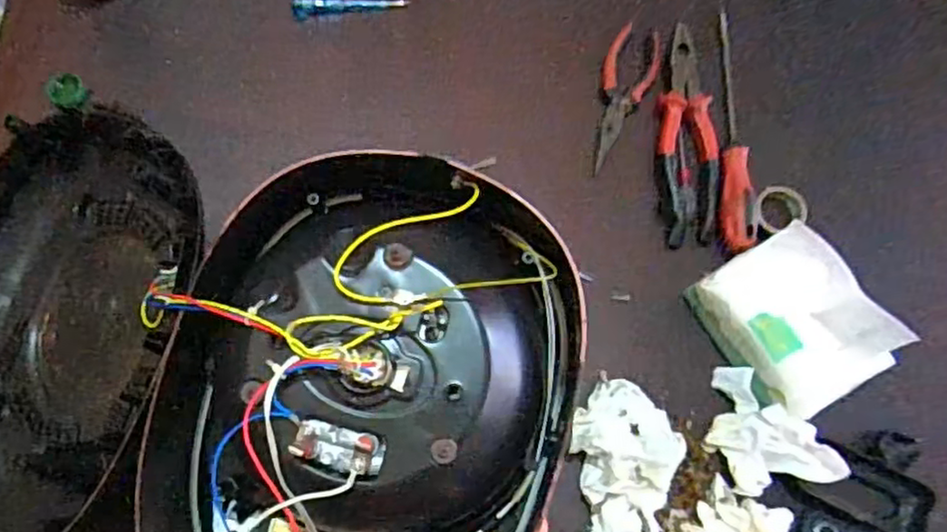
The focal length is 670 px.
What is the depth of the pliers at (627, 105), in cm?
63.1
